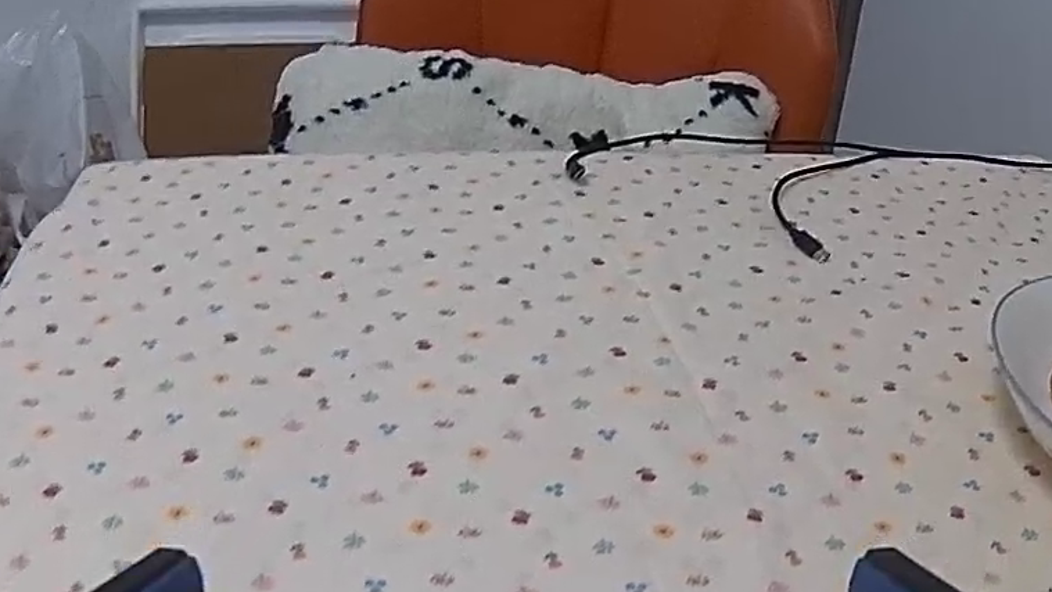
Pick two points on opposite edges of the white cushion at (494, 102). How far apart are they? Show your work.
True span ≈ 48.0 cm
Edges: (275, 98), (779, 109)
Span in the image = sqrt((779 - 275)^2 + (109 - 98)^2) = 504 px
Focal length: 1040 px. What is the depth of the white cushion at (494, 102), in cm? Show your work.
Depth = focal length * true span / span in the image = 1040 * 48.0 / 504 = 99.0 cm
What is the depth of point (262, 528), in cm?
35.7
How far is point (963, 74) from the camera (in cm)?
160.5
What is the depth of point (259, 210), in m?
0.57
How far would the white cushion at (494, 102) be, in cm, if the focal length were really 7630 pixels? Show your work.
Depth = focal length * true span / span in the image = 7630 * 48.0 / 504 = 726.7 cm
